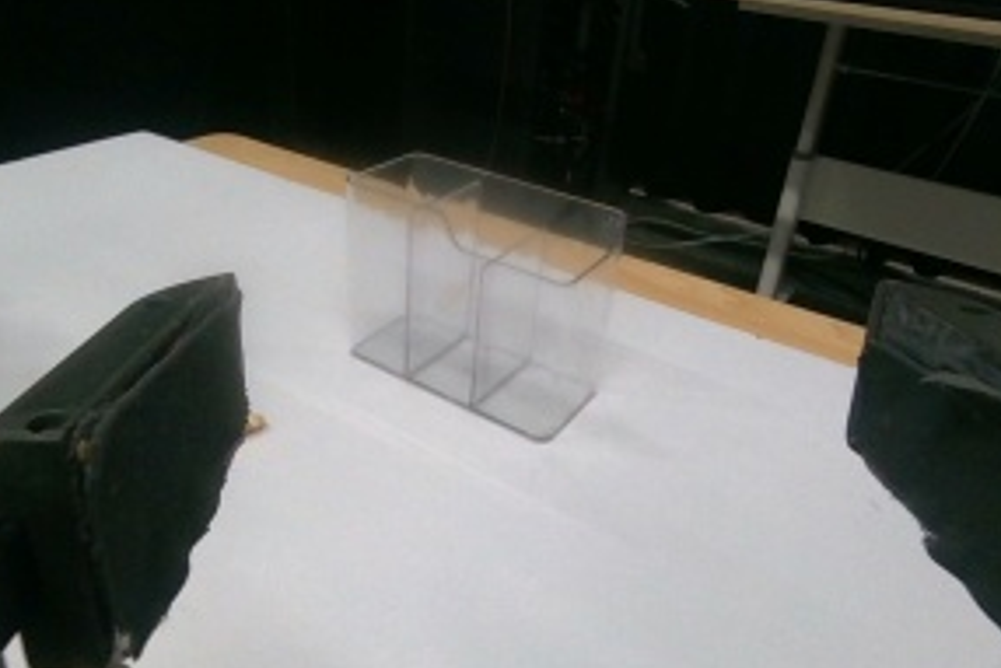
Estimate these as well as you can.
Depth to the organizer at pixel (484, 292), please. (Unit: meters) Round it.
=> 0.34 meters
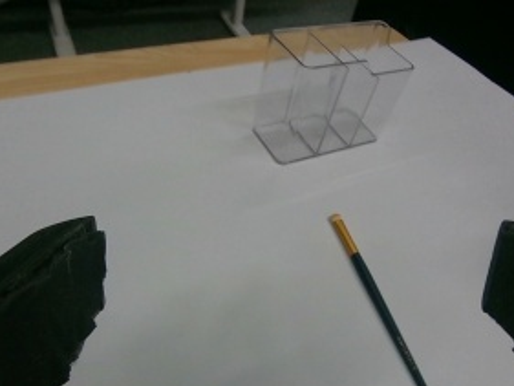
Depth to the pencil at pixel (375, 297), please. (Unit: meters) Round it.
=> 0.30 meters
